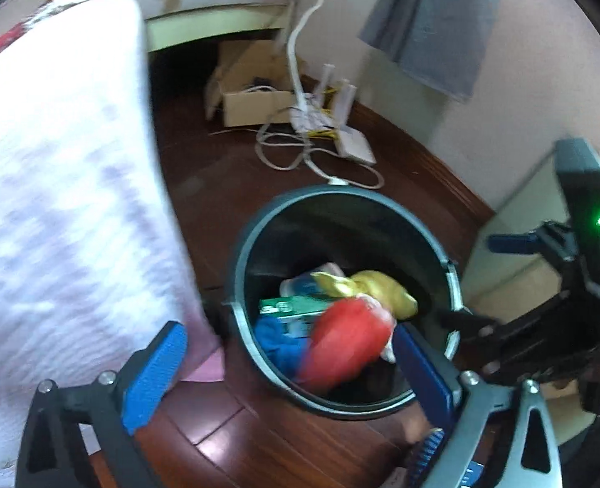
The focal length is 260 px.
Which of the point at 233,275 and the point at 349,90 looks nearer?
the point at 233,275

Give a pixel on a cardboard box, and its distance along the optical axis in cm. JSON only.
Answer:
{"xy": [253, 102], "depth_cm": 63.0}

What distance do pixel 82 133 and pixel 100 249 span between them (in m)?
0.048

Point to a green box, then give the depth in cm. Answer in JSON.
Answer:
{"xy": [290, 308], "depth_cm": 33.9}

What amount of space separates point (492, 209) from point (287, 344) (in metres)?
0.749

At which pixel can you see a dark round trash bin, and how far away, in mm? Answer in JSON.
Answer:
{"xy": [248, 239], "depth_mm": 231}

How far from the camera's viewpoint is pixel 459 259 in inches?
23.76

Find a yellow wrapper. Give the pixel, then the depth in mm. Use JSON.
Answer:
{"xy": [376, 289], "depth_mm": 331}

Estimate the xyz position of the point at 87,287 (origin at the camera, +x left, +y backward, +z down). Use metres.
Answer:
(0.091, -0.080, 0.018)

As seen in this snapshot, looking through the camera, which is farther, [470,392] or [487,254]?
[487,254]

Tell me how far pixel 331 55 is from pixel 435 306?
2.783 feet

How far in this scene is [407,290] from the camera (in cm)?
32.8

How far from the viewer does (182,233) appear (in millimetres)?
493

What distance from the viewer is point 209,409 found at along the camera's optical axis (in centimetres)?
33.7

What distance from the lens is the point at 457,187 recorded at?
0.686 meters

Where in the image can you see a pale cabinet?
(518,268)

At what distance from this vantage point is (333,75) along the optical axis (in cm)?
75.7

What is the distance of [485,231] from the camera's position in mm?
637

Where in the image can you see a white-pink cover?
[57, 201]

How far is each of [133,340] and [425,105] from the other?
84.4cm

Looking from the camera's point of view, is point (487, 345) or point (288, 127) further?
point (288, 127)

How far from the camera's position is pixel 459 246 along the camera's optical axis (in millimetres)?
626

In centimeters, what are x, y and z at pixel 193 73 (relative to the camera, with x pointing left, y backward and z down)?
(42.0, -80.0, -70.2)
